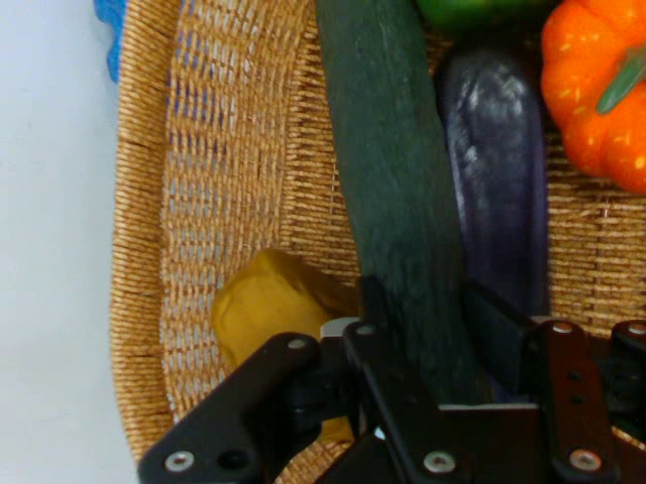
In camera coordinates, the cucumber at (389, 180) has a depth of 7.8 inches.
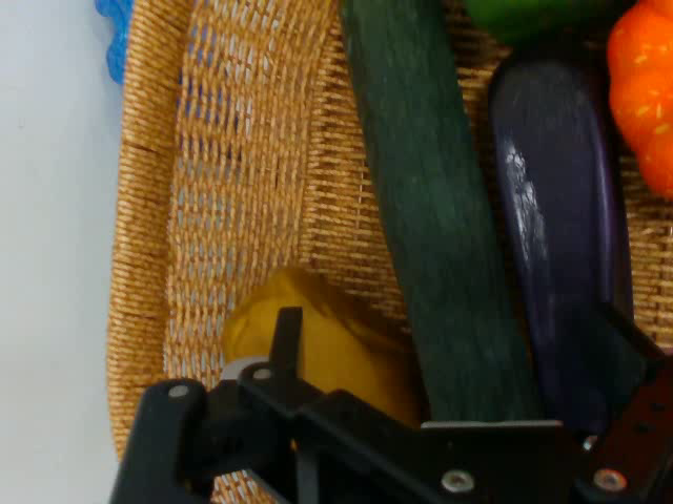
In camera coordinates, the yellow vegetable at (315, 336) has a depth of 9.2 inches.
